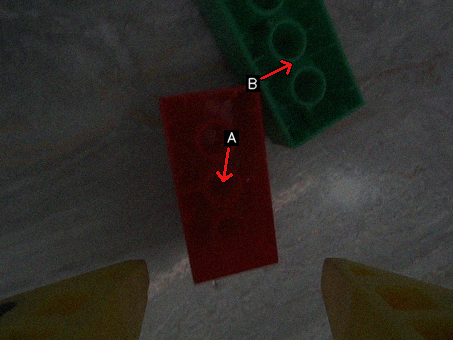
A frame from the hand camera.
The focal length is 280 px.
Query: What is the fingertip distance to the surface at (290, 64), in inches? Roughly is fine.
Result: 3 inches
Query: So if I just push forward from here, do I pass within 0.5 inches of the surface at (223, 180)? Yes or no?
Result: no
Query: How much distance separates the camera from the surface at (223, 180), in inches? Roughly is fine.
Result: 4 inches
